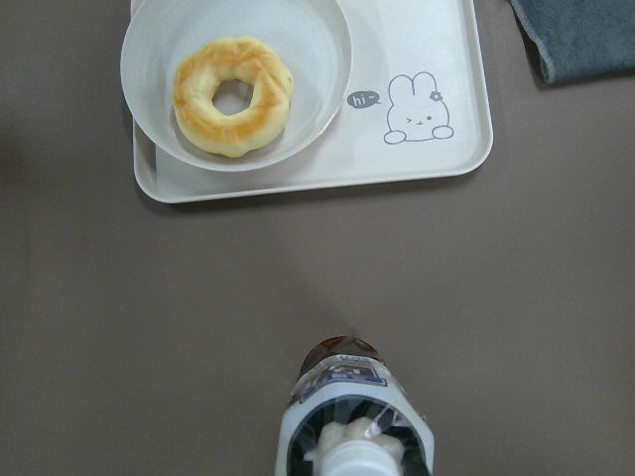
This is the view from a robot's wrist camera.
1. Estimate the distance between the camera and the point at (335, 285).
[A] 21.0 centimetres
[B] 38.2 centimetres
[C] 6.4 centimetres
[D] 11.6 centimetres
[B]
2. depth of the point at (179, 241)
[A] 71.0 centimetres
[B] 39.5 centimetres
[B]
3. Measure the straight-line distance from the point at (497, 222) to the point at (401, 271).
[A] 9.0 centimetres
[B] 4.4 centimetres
[A]
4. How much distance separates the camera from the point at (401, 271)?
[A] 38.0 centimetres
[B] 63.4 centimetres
[A]
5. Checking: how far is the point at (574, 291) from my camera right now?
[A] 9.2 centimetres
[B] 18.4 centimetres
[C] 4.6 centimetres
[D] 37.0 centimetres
[D]
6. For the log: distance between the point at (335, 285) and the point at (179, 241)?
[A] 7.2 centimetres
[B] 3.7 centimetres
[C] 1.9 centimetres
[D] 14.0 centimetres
[D]
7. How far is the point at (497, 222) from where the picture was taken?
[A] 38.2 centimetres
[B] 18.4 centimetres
[A]
